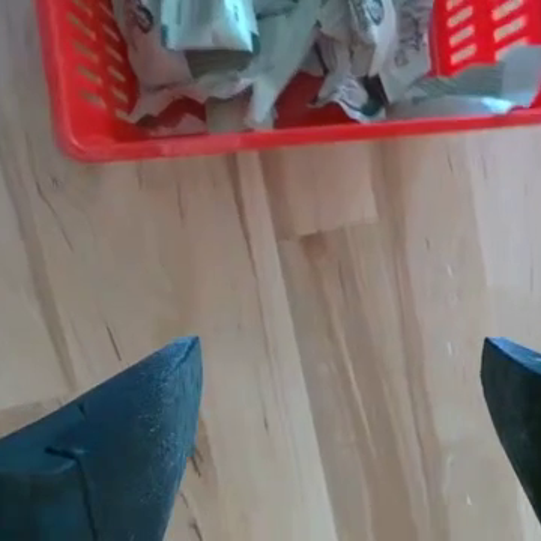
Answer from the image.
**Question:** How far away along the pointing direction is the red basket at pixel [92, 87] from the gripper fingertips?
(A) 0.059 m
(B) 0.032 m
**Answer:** (A) 0.059 m

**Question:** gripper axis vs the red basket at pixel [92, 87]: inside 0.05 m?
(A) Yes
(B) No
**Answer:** (B) No

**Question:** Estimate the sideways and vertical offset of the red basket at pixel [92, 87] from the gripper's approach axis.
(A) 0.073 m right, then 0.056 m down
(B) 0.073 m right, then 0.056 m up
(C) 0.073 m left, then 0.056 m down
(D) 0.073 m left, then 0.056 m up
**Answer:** (D) 0.073 m left, then 0.056 m up

